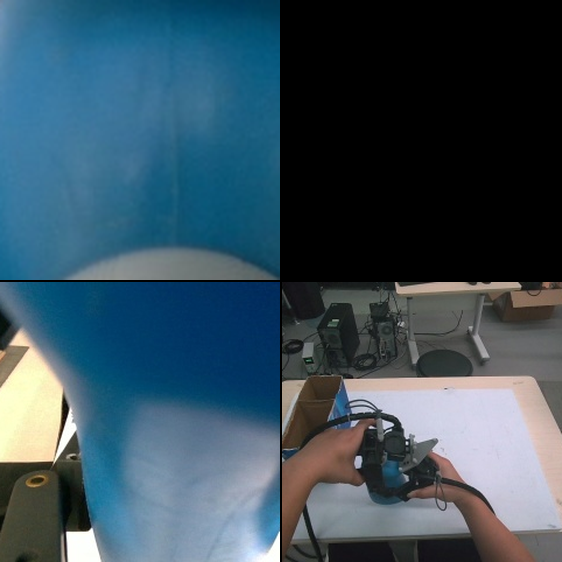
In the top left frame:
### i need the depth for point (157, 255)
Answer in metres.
0.063 m

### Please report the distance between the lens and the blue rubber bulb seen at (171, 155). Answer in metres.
0.064 m

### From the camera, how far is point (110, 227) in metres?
0.064 m

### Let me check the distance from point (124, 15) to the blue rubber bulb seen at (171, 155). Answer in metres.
0.020 m

